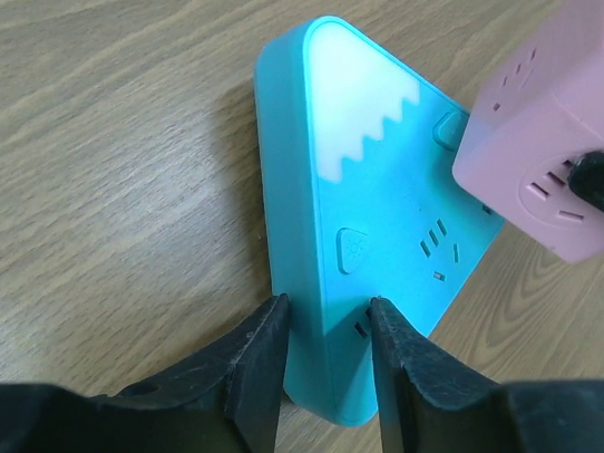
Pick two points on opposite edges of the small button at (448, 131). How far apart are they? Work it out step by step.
True size ≈ 1.5 cm
Edges: (448, 113), (448, 150)
Apparent size = 150 − 113 = 37 px
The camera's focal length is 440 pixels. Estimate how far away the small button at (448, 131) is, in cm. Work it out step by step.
Distance = focal length × true size ÷ apparent size = 440 × 1.5 ÷ 37 = 17.8 cm
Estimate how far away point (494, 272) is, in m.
0.238
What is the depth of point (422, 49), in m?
0.224
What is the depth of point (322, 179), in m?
0.135
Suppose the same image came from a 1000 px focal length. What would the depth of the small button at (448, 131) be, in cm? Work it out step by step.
Distance = focal length × true size ÷ apparent size = 1000 × 1.5 ÷ 37 = 40.5 cm
